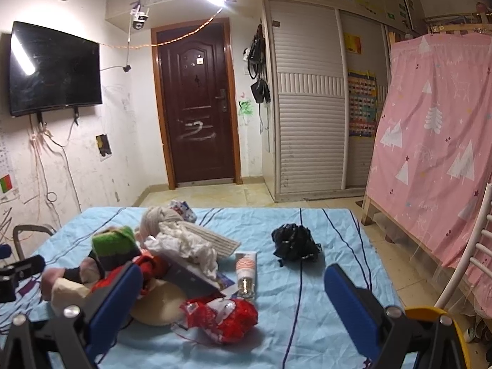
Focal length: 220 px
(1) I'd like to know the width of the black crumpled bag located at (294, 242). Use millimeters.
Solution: Maybe 51 millimeters.
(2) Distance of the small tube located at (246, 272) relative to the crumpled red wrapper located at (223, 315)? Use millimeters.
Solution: About 76 millimeters apart.
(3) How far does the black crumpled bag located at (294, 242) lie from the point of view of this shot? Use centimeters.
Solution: Depth: 25.9 centimeters.
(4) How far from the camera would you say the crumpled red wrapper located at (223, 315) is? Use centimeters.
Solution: Roughly 17.0 centimeters.
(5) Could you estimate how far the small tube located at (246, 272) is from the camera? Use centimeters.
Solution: It's roughly 24.0 centimeters from the lens.
